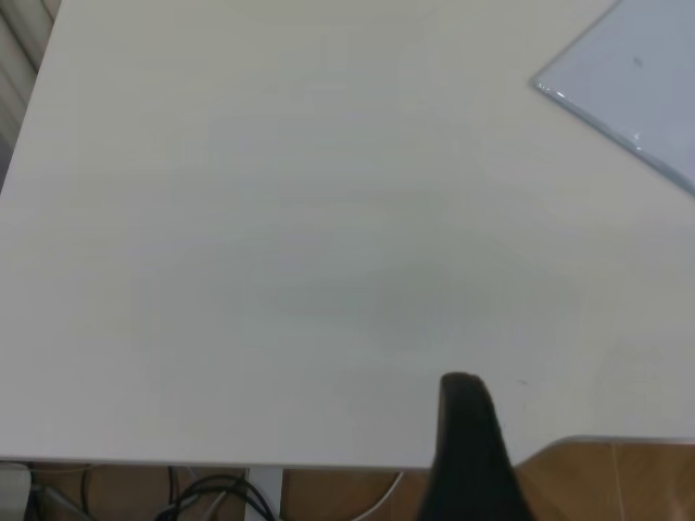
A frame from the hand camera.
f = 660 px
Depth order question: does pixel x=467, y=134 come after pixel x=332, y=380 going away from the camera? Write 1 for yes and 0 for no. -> 1
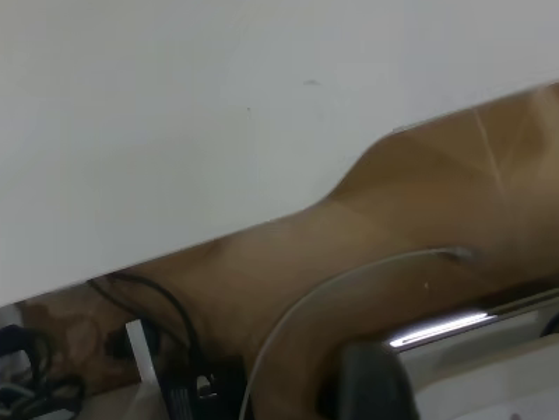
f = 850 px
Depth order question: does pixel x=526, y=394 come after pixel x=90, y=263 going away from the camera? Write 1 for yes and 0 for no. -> 1
